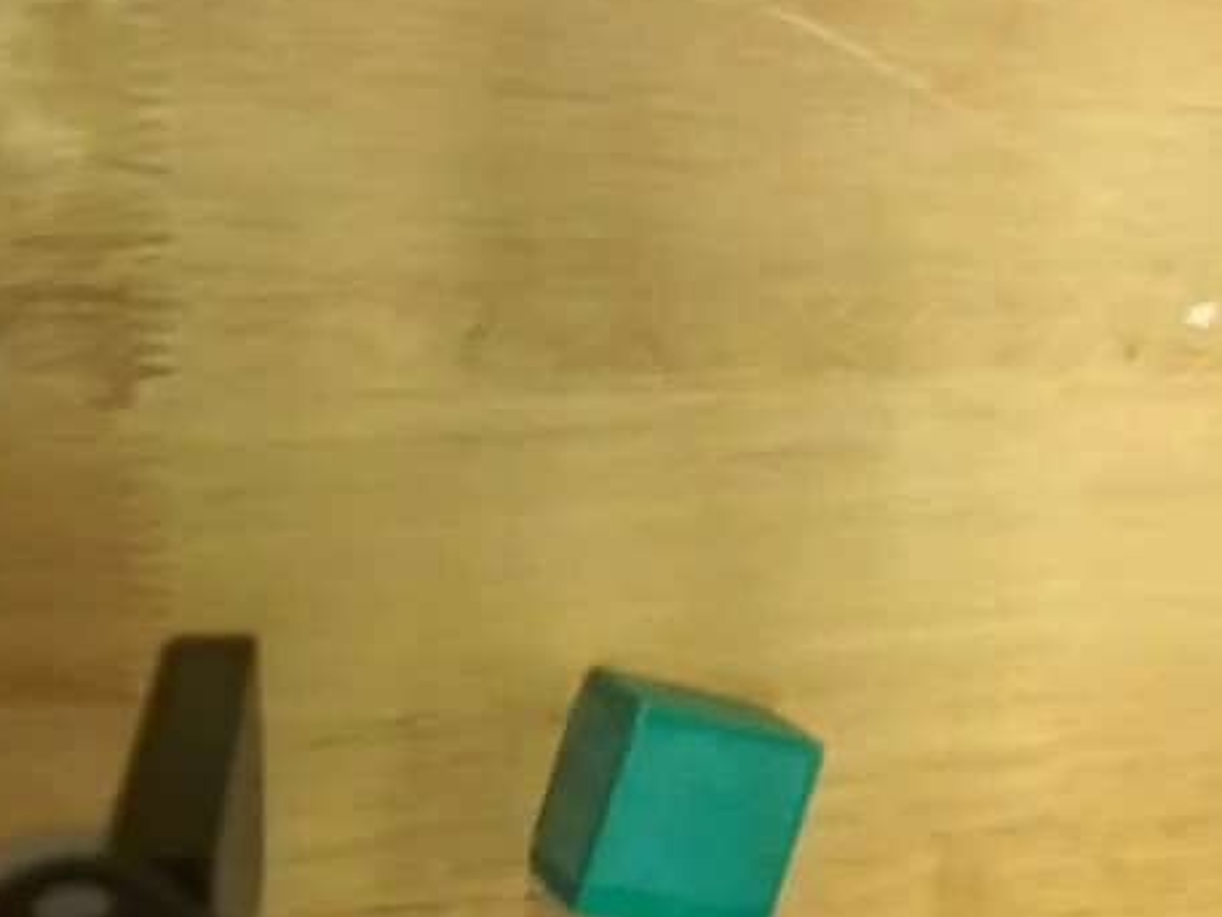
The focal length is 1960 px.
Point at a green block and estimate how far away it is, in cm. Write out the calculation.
Position in the image: (693, 811)
Endpoints: (552, 776), (792, 849)
Size in pixels = √((792 - 552)² + (849 - 776)²) = 251 px
Real size ≈ 3.9 cm
Distance from the camera = focal length · real size / size in pixels = 1960 · 3.9 / 251 = 30.5 cm
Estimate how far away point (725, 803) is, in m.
0.299
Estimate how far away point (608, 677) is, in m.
0.307
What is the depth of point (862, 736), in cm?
32.6
